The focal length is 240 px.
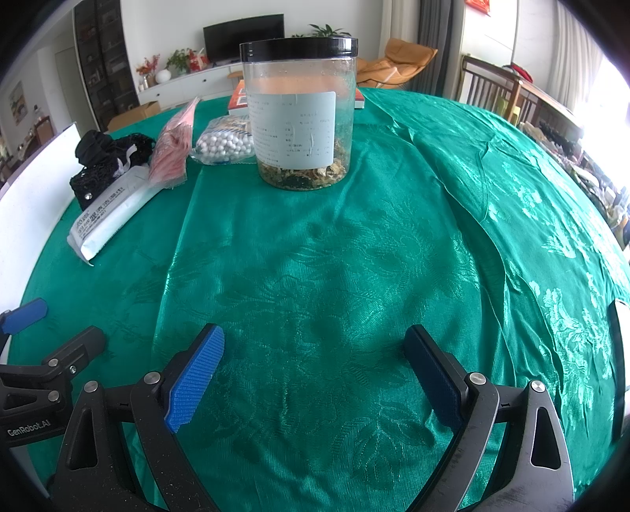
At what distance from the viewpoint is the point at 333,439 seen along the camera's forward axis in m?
0.090

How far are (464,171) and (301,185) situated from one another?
0.186m

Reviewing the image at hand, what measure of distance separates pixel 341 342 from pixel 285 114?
0.142 m

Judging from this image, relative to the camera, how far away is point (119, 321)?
119mm

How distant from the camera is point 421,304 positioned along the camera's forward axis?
0.132 m

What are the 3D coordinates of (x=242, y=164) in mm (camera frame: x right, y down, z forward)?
(-67, -94, 216)

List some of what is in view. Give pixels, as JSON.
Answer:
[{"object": "black lid", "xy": [299, 49]}, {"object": "clear plastic bag", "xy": [173, 150]}]

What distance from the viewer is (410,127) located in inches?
11.43

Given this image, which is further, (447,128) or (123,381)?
(447,128)

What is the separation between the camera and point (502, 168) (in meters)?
0.240

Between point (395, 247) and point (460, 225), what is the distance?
0.068 meters

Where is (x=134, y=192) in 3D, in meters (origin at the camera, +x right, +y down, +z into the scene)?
(-0.157, -0.061, 0.169)

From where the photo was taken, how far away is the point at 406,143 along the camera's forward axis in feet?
0.836

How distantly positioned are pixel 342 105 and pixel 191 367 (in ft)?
0.573

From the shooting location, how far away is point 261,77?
0.403 ft

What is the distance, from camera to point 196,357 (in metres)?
0.083

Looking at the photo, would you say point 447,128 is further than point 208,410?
Yes

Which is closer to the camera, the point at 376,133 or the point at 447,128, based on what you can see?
the point at 376,133
